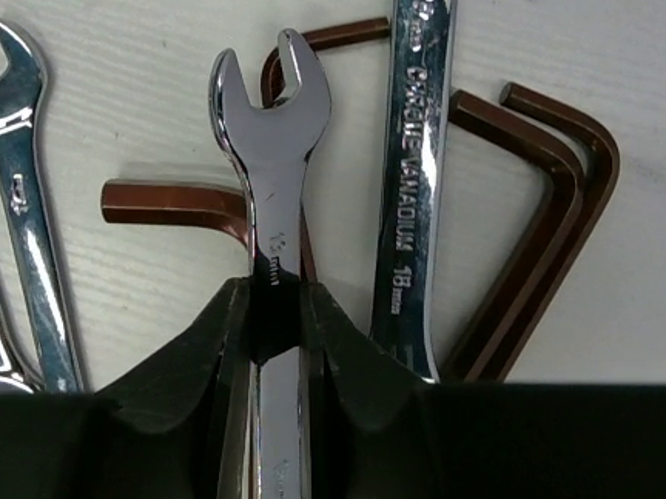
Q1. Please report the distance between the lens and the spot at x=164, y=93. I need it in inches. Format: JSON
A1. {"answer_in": 5.5}

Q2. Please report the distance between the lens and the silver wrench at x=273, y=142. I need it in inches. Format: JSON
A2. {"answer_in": 5.1}

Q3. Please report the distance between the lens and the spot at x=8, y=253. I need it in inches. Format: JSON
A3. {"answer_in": 5.9}

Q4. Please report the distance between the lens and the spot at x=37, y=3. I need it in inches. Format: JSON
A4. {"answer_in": 5.1}

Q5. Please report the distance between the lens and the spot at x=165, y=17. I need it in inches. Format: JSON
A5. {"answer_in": 5.3}

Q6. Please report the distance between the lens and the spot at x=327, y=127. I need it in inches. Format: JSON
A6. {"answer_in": 5.6}

